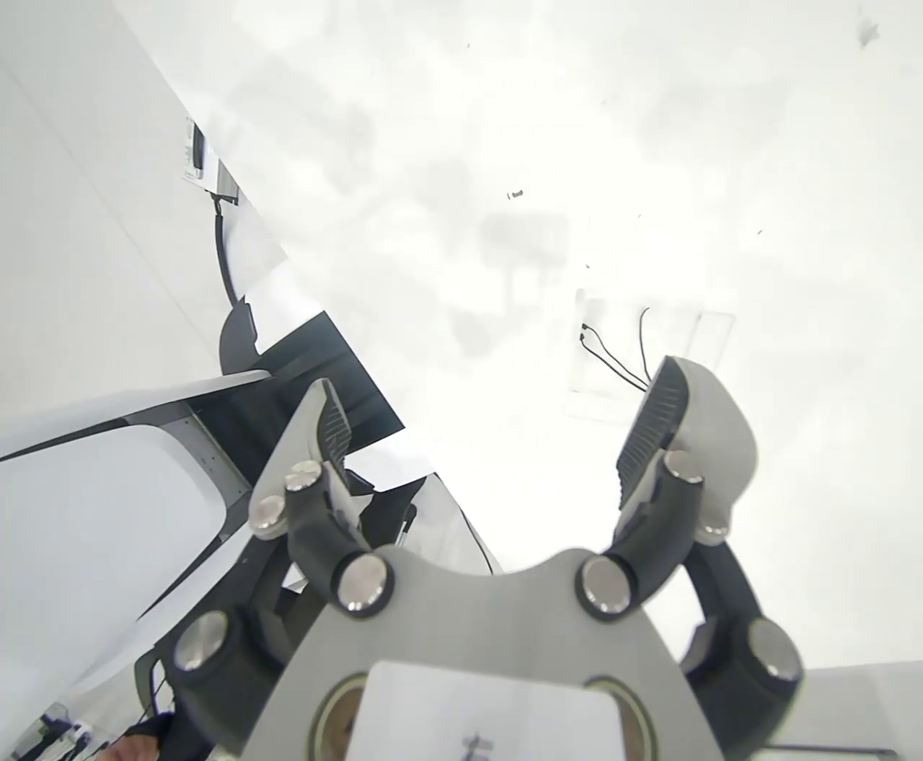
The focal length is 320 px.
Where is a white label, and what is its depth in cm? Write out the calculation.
Location: (414, 712)
Endpoints: (359, 711), (617, 711)
Size in pixels = 617 - 359 = 258 px
True size ~ 3.6 cm
Depth = focal length * true size / size in pixels = 320 * 3.6 / 258 = 4.5 cm
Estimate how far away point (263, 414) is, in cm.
65.3
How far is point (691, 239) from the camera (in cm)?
22.4
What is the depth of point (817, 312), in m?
0.219
